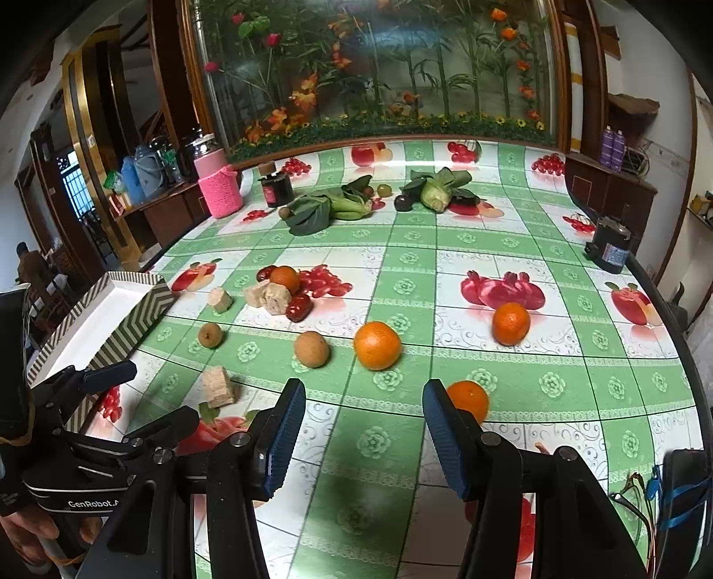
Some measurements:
> How broad is the orange at (377, 344)?
Side to side, the width of the orange at (377, 344) is about 1.2 inches.
> Please compute the straight-line distance between the dark jar at (278, 193) and the tan round fruit at (310, 346).
Taking depth into account, the dark jar at (278, 193) and the tan round fruit at (310, 346) are 15.6 inches apart.
> is the tan round fruit at (310, 346) over 2.1 inches wide
no
